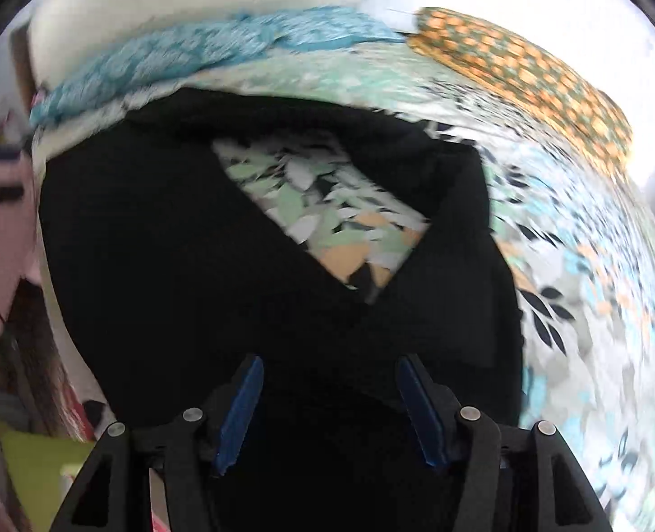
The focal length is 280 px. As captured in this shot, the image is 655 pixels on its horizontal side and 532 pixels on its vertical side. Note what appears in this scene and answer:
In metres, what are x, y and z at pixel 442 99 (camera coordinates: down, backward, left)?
(-0.373, -0.495, -0.251)

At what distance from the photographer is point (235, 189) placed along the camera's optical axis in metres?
0.22

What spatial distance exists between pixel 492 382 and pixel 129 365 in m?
0.21

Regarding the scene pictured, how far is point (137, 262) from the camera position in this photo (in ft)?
0.53

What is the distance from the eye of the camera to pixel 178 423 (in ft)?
0.19

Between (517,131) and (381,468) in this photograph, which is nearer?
(381,468)

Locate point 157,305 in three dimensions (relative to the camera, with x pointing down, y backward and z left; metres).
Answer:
(0.022, -0.146, 0.104)

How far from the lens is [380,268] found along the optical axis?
19.8 centimetres

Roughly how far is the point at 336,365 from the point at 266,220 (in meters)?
0.12

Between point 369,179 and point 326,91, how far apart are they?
0.28 m

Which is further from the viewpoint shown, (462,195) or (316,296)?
(462,195)

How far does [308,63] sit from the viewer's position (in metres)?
0.55

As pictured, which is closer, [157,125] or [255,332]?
[255,332]

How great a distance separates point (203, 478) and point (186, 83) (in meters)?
0.67

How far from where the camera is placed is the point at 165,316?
0.468 feet

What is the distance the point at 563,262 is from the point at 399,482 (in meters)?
0.31

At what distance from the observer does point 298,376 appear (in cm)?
11.7

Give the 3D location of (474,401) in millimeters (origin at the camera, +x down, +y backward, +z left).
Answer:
(71, -120, -79)

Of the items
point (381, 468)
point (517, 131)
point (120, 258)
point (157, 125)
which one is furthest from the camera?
point (517, 131)

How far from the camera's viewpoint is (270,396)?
0.364 ft

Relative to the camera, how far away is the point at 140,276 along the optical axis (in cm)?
15.6

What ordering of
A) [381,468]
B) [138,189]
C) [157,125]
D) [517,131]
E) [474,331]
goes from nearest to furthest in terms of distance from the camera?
[381,468]
[474,331]
[138,189]
[157,125]
[517,131]

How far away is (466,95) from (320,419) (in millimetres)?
805
